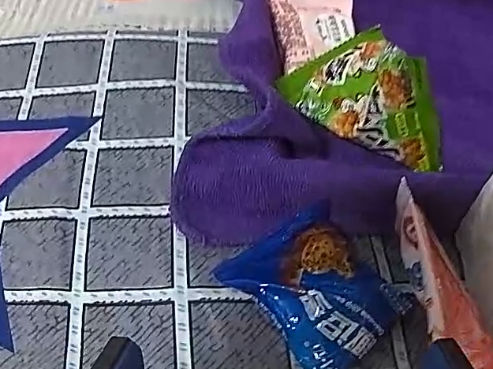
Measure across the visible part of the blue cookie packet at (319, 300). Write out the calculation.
Physical span ≈ 5.9 cm
Edges: (264, 237), (366, 353)
Apparent span = √((366 - 264)² + (353 - 237)²) = 154 px
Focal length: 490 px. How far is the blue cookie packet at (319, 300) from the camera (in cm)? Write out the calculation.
Depth = focal length × physical span / apparent span = 490 × 5.9 / 154 = 18.8 cm
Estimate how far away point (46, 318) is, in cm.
17.0
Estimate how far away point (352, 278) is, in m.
0.180
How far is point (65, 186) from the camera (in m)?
0.203
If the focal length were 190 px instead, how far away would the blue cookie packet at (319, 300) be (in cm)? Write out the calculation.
Depth = focal length × physical span / apparent span = 190 × 5.9 / 154 = 7.3 cm
